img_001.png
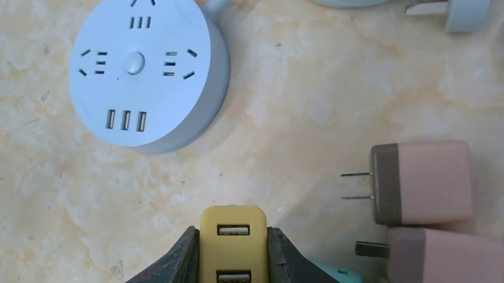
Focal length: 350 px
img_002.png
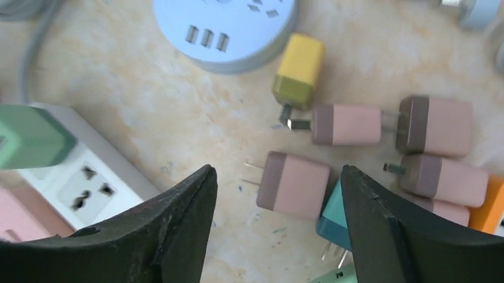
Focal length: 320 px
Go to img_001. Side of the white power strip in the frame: left.
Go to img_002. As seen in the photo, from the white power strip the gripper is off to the right.
